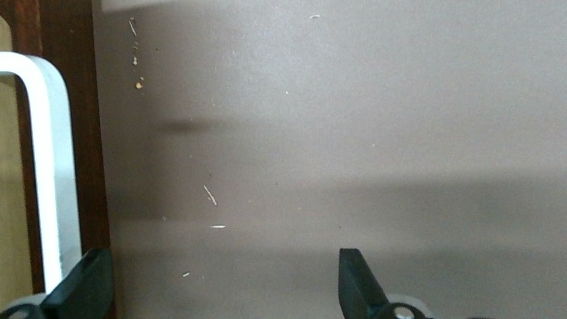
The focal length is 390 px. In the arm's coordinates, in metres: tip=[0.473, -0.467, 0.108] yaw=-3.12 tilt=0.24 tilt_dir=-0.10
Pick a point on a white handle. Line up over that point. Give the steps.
White handle: at (41, 77)
Going straight down, the gripper lands at: (274, 187)
Error right in the picture ≈ -0.061 m
Error up in the picture ≈ 0.078 m
Picture right, in the arm's axes = (cos(yaw), sin(yaw)) = (cos(-3.12), sin(-3.12)) = (-1.000, -0.022)
Picture up, in the arm's axes = (-sin(yaw), cos(yaw)) = (0.022, -1.000)
Move = error right · picture right + error up · picture up = -0.061 · (-1.000, -0.022) + 0.078 · (0.022, -1.000) = (0.063, -0.077) m
Target = tip + move = (0.473, -0.467) + (0.063, -0.077) = (0.536, -0.544) m
Distance to move = √(0.063² + (-0.077)²) = 0.099 m
Lined up before moving (within 0.02 m)? 0.099 ≥ 0.02, so no
